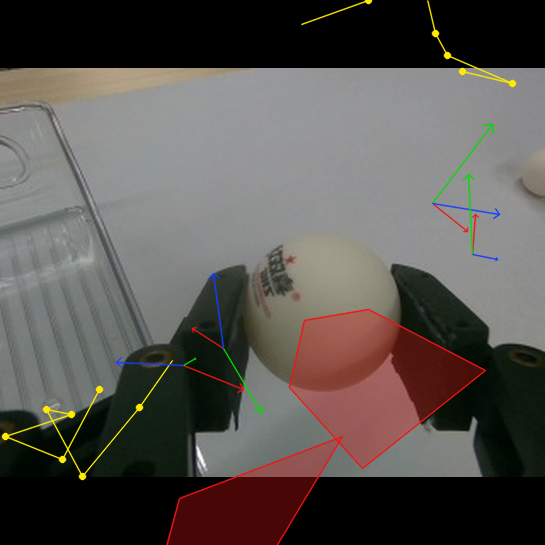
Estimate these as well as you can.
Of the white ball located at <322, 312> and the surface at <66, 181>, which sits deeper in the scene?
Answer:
the surface at <66, 181>
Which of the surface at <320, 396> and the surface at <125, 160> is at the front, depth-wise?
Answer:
the surface at <320, 396>
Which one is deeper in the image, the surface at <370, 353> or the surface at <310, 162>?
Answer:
the surface at <310, 162>
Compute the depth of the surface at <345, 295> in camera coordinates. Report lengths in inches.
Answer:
roughly 2.7 inches
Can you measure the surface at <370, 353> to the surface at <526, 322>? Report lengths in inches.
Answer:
roughly 8.5 inches
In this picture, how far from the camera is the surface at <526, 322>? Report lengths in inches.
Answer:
roughly 9.3 inches
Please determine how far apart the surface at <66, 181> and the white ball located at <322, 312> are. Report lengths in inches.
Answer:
roughly 10.0 inches
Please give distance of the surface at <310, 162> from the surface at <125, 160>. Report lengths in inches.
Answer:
roughly 5.6 inches
